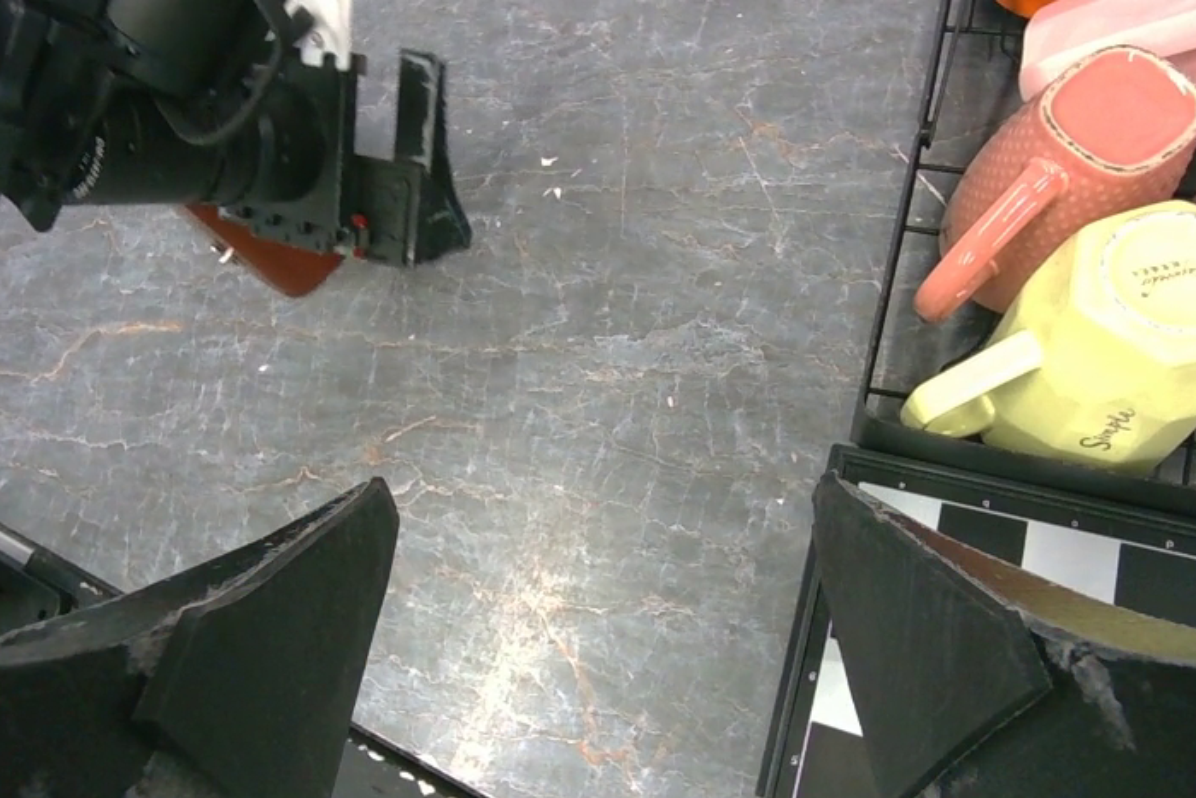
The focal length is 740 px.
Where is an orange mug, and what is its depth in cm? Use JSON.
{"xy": [1084, 161], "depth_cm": 26.4}
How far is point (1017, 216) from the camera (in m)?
0.284
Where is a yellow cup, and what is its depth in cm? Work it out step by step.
Position in the image: (1128, 342)
Edges: (1032, 279), (1187, 435)
Size in the image = sqrt((1187 - 1032)^2 + (435 - 279)^2) = 220 px
Real size ≈ 7.7 cm
Distance from the camera = focal length * real size / size in the image = 740 * 7.7 / 220 = 25.9 cm
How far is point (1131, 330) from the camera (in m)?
0.236
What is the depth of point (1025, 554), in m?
0.313
